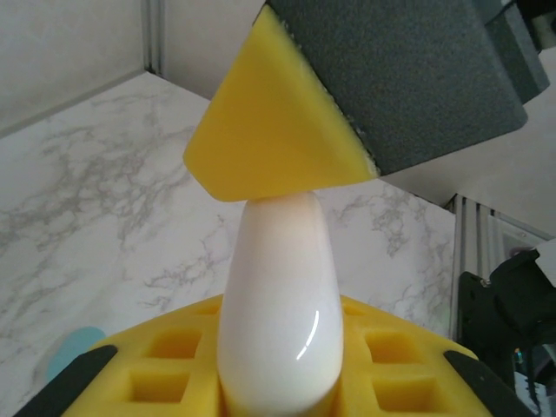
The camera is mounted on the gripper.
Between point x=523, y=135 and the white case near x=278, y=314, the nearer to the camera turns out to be the white case near x=278, y=314.
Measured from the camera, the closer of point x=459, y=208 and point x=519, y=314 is point x=519, y=314.
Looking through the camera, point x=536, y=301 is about 35.3 cm away.
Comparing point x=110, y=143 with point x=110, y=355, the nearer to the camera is point x=110, y=355.
